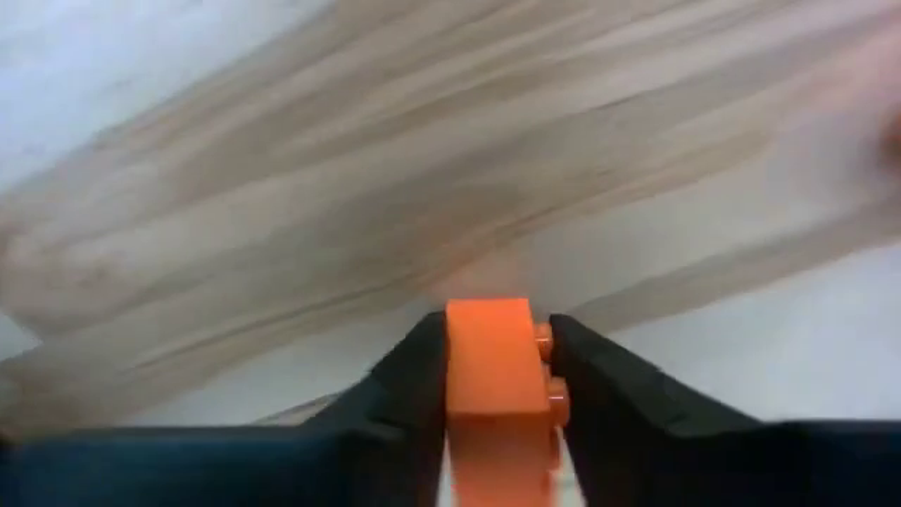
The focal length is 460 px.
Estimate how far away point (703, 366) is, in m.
0.138
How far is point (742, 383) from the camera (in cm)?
14.6
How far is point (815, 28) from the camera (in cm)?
8.2
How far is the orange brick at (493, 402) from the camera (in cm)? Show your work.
Physical span ≈ 2.2 cm
Opposite edges: (446, 402), (568, 402)
Span in pixels = 568 - 446 = 122 px
Distance from the camera = focal length * physical span / span in pixels = 460 * 2.2 / 122 = 8.3 cm
